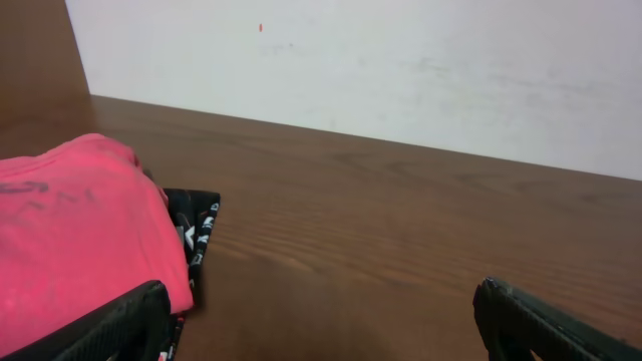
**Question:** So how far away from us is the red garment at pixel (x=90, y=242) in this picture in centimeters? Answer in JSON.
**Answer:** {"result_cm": 22.7}

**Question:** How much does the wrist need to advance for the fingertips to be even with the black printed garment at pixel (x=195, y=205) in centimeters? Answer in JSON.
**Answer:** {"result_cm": 24.0}

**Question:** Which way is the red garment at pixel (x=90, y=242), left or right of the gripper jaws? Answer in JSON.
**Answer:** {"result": "left"}

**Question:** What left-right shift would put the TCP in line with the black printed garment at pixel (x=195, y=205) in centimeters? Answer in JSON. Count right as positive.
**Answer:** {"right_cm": -14.2}

